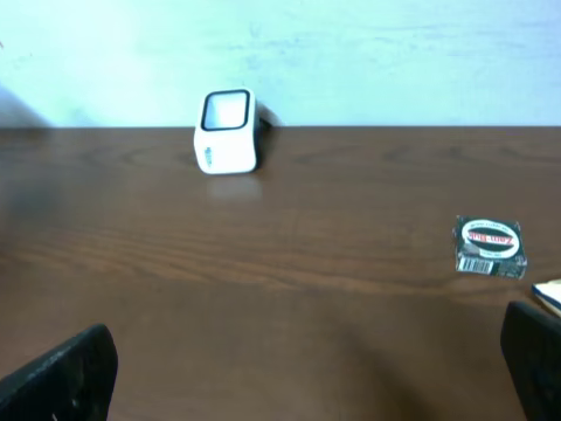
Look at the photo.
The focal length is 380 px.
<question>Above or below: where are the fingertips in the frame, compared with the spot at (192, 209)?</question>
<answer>below</answer>
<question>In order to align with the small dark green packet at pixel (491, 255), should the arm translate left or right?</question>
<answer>right</answer>
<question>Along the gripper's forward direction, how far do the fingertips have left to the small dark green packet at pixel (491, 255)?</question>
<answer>25.3 cm</answer>
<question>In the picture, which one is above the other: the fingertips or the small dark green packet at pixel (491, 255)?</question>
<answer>the small dark green packet at pixel (491, 255)</answer>
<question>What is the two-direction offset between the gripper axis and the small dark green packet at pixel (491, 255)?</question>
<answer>19.2 cm right, 12.8 cm down</answer>
